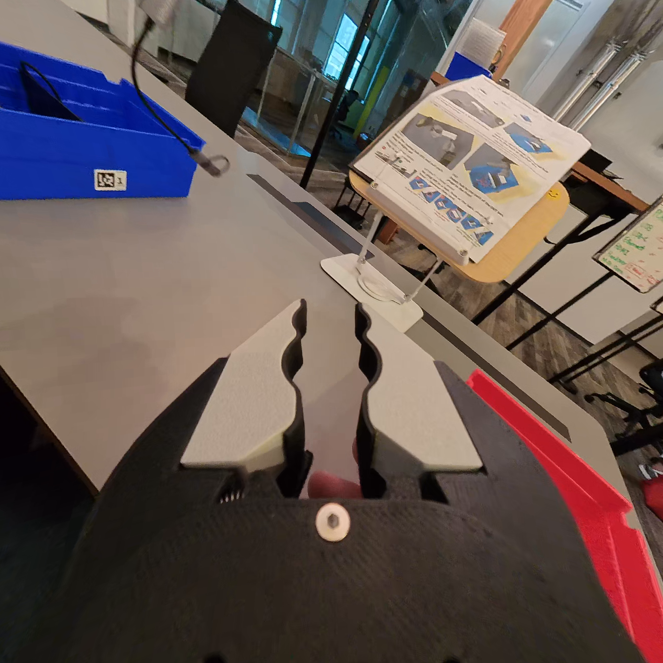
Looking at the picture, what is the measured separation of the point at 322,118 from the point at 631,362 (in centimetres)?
593.7

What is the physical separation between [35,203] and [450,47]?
4.492 metres

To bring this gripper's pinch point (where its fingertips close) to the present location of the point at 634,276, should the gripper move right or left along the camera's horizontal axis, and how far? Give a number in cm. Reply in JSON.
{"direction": "right", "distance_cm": 128.0}

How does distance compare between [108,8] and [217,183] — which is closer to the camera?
[217,183]

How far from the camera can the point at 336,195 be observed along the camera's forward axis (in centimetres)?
340.8

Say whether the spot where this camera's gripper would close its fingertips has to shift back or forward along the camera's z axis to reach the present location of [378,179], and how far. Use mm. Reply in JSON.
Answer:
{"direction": "forward", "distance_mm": 343}

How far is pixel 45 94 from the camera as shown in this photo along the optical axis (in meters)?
0.383

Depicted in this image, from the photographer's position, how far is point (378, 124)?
16.368 ft

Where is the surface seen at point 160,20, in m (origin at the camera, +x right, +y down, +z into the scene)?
(-0.149, -0.271, 0.242)

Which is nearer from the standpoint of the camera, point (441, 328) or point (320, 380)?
point (320, 380)

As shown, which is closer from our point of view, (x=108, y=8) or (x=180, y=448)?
(x=180, y=448)

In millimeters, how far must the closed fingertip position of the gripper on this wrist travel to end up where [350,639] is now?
128

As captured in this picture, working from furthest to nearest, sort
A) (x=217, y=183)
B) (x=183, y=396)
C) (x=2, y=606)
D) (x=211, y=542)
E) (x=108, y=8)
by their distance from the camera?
1. (x=108, y=8)
2. (x=217, y=183)
3. (x=2, y=606)
4. (x=183, y=396)
5. (x=211, y=542)

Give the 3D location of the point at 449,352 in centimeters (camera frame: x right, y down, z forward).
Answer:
(24.3, 4.4, 57.5)

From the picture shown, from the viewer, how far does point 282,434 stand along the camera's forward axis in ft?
0.227

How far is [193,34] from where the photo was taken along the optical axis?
398.9cm

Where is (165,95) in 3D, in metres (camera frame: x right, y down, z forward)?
(-0.528, -0.750, 0.885)

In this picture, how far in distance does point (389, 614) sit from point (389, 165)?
58.7 centimetres

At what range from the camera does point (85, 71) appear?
0.449m

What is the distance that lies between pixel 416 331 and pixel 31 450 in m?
0.558

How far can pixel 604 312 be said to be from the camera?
146.34 inches

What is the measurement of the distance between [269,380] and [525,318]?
4.320 meters

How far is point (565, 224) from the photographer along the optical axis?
137.37 inches

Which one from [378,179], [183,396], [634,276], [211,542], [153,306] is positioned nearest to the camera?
[211,542]

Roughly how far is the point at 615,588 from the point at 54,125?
738 millimetres

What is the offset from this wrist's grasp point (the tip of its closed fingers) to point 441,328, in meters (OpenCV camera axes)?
(0.249, 0.009, 0.481)

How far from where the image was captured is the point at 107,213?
1.293 ft
